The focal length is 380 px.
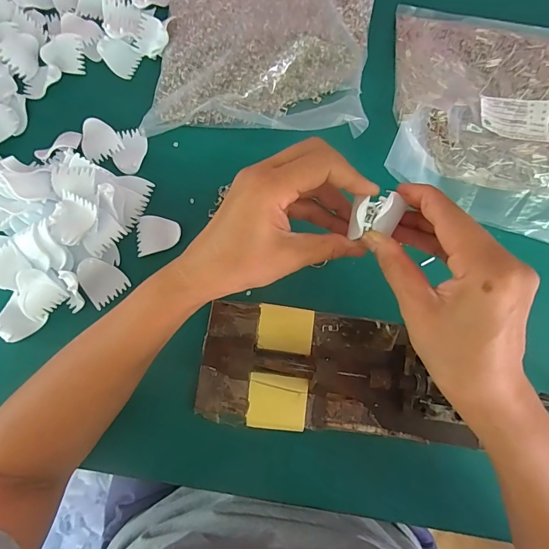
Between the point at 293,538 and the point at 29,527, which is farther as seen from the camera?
the point at 293,538

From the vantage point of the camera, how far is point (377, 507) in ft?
1.26

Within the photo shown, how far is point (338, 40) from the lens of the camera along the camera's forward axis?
398mm

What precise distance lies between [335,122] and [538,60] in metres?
0.24

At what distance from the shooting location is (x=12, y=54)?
0.39 metres

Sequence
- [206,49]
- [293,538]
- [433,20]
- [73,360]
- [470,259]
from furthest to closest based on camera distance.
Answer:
[433,20]
[206,49]
[293,538]
[73,360]
[470,259]

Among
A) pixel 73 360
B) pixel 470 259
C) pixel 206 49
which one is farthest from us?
pixel 206 49

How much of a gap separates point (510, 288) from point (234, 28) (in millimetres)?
363

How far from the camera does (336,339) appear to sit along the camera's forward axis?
35.7cm

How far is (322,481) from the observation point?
40.0 cm

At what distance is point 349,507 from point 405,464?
0.237ft

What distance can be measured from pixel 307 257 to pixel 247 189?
0.200ft

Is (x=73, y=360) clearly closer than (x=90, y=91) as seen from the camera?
Yes

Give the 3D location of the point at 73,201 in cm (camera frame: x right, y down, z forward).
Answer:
(-18.4, -6.7, 33.8)

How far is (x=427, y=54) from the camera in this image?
414mm

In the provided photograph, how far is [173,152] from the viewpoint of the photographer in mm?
400

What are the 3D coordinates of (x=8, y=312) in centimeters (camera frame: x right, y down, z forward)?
(-24.8, 3.5, 34.4)

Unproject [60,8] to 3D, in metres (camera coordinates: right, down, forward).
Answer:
(-0.249, -0.309, 0.420)

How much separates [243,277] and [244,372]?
3.49 inches

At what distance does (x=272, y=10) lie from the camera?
1.313 ft

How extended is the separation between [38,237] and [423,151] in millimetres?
378

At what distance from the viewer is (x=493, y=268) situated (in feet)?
0.67

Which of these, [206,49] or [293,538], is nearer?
[293,538]
